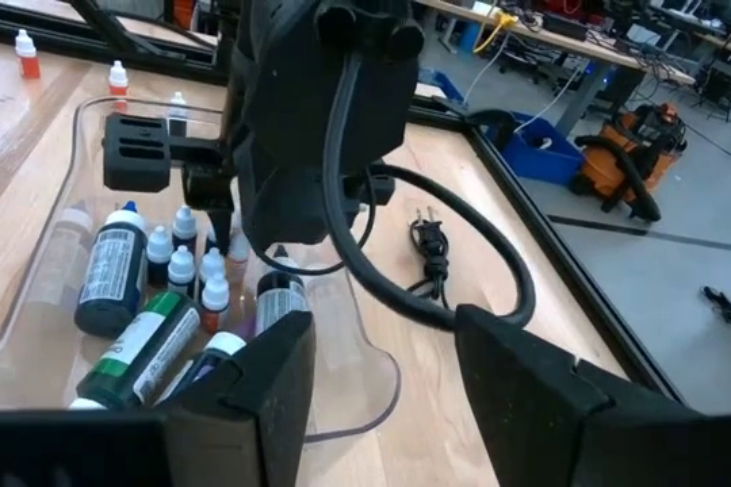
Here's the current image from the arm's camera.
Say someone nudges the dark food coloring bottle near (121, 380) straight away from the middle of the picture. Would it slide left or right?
left
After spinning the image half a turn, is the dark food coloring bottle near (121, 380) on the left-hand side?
no
